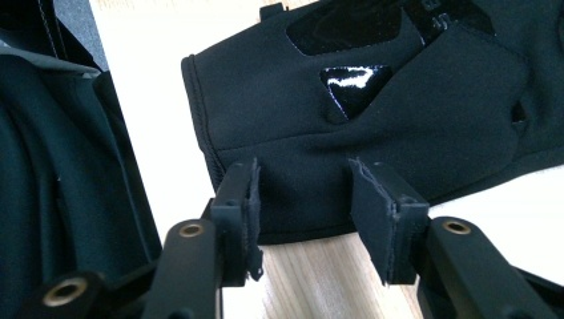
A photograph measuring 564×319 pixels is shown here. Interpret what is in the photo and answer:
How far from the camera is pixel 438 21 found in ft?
0.36

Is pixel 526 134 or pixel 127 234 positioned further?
pixel 127 234

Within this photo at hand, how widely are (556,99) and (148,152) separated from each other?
0.16 m

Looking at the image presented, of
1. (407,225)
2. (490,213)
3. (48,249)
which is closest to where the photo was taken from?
(407,225)

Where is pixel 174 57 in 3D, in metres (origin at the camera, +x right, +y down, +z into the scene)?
(-0.049, -0.047, 0.133)

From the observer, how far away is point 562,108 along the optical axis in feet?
0.33

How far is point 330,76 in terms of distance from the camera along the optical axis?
0.11 metres

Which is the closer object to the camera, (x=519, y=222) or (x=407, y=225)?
(x=407, y=225)

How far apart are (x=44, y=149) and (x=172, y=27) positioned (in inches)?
3.78

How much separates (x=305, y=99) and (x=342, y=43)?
0.089 feet

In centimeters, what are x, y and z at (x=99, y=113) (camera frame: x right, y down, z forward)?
(-11.1, -2.9, 17.5)

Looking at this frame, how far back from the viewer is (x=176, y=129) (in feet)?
0.41

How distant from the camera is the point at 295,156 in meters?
0.10

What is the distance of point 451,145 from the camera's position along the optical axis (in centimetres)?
10.0

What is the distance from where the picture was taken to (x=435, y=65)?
0.340 feet

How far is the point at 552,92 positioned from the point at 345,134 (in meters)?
0.09

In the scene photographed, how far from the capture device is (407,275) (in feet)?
0.23

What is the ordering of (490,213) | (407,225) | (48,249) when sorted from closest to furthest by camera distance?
(407,225)
(490,213)
(48,249)

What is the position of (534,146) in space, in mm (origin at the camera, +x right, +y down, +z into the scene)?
(89, -5, 101)

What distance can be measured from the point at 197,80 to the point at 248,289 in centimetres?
8.5

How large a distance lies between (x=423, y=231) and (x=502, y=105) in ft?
0.26

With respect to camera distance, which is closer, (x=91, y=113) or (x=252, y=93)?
(x=252, y=93)

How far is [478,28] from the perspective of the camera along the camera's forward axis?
0.351 ft
